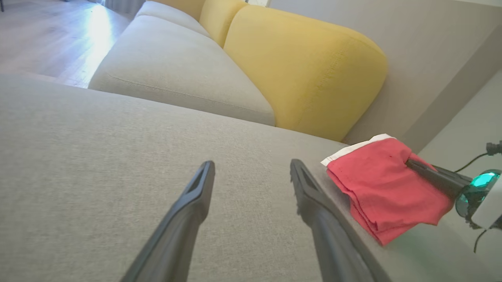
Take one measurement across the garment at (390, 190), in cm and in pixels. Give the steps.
True size ≈ 14.0 cm
Opposite edges: (364, 143), (412, 227)
Size in pixels = √((412 − 364)² + (227 − 143)²) = 97 px
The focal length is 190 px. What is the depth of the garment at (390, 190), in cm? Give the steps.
Depth = focal length × true size ÷ size in pixels = 190 × 14.0 ÷ 97 = 27.4 cm
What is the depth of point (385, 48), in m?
0.736
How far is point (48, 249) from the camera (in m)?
0.127
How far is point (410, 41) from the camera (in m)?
0.659
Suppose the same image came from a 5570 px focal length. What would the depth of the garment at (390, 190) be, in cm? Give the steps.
Depth = focal length × true size ÷ size in pixels = 5570 × 14.0 ÷ 97 = 803.9 cm
